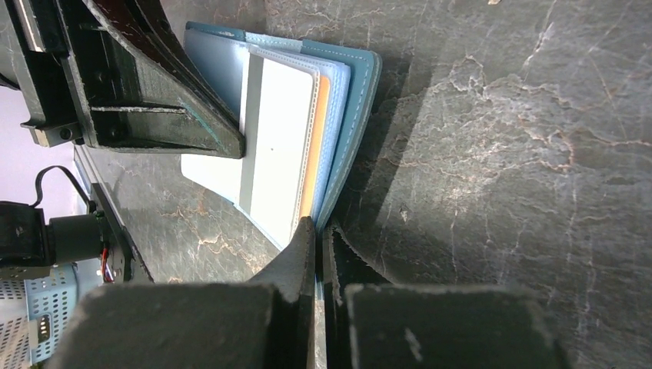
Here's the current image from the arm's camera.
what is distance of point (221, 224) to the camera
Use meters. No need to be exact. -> The depth is 0.23 meters.
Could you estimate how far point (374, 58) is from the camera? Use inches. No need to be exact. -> The depth is 5 inches.
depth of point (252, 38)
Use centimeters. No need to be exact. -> About 17 centimeters.
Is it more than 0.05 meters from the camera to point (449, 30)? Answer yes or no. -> Yes
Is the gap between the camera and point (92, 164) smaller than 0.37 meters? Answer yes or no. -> No
